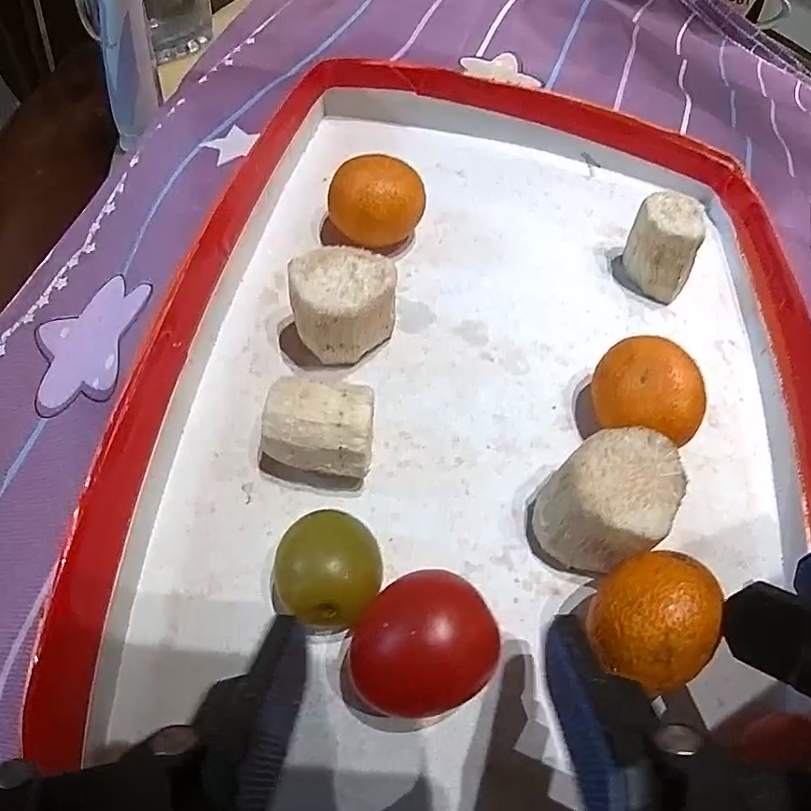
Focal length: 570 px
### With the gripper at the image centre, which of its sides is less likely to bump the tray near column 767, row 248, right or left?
left

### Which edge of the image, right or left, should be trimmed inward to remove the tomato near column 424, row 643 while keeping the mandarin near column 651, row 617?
left

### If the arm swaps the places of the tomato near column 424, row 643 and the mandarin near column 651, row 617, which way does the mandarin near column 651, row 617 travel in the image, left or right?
left

